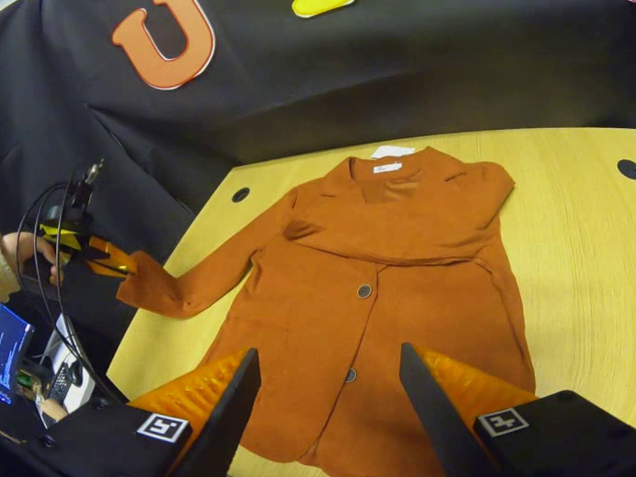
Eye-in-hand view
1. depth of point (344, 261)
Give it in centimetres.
Roughly 41.9 cm
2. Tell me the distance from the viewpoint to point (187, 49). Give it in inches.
Roughly 18.2 in
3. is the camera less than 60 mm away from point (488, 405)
No
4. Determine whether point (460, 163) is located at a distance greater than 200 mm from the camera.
Yes
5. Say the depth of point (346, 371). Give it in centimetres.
Roughly 30.5 cm
